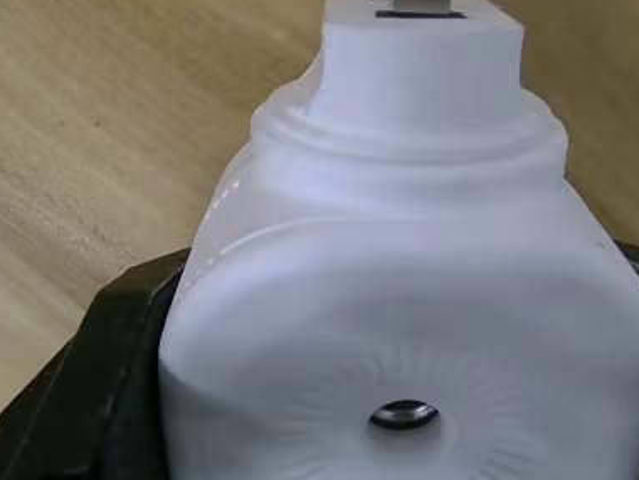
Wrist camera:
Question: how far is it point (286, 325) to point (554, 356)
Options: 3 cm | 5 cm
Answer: 3 cm

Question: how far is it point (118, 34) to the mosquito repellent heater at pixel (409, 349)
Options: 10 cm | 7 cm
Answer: 7 cm

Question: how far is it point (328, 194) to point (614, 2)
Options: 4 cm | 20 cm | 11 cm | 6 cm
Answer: 6 cm

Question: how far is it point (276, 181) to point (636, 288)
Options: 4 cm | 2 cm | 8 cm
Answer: 4 cm

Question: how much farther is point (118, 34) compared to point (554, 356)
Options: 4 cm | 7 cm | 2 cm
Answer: 4 cm

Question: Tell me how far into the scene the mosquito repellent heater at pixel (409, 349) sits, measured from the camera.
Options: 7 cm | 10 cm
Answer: 7 cm

